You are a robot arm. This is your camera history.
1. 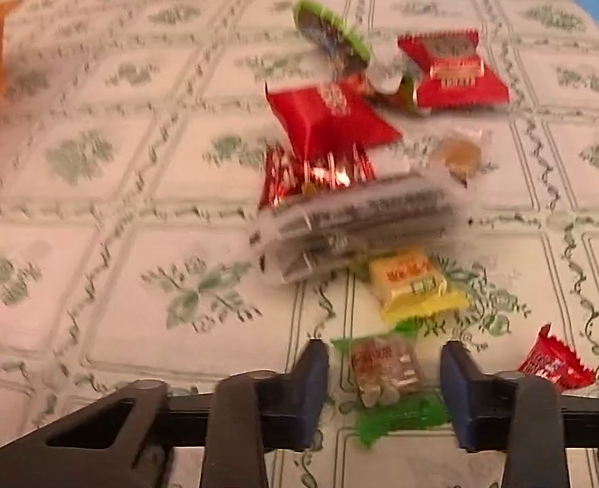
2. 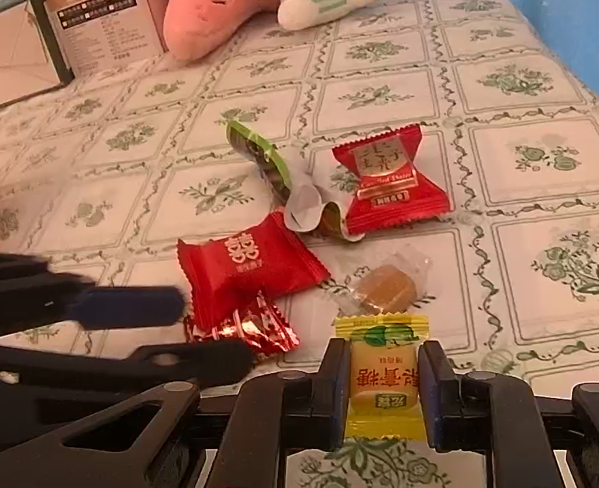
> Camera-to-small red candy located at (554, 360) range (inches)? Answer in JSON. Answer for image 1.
{"estimate_in": 5.8}
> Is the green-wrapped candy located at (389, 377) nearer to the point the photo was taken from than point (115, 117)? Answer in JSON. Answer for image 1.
{"estimate": true}
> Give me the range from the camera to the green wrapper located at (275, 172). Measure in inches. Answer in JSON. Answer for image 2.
{"estimate_in": 11.3}
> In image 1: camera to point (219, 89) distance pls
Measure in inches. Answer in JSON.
{"estimate_in": 12.2}
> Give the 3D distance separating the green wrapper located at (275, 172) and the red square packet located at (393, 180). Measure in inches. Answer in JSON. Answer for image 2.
{"estimate_in": 2.7}
